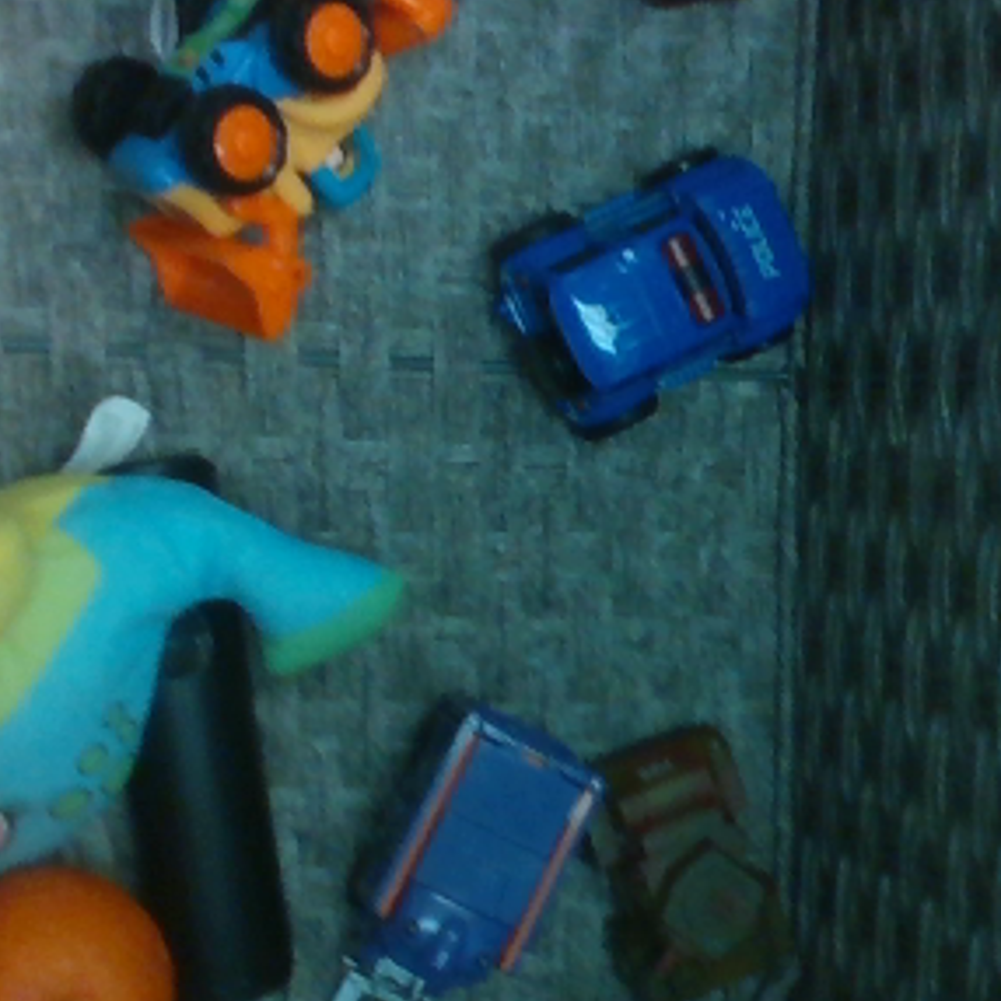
distance from the blue car near (x=645, y=285) to the plush bird near (x=1, y=673) ... 8.1 in
the blue car width (real) ... 2.2 in
length of the blue car ... 3.3 in
the blue car distance from viewpoint ... 23.6 in
